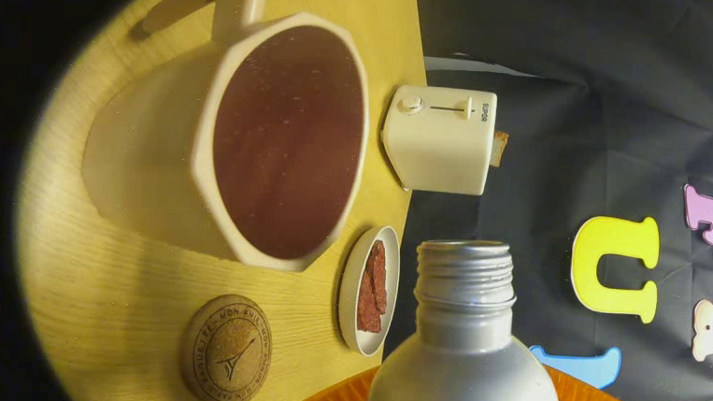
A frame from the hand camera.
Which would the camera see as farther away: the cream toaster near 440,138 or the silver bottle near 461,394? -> cream toaster
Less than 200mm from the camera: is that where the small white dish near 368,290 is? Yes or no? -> no
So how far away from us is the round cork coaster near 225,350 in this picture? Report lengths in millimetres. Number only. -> 154
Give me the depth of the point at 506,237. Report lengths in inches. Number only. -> 25.2
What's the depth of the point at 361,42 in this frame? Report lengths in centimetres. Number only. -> 32.2
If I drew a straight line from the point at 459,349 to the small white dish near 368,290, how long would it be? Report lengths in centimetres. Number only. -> 28.5
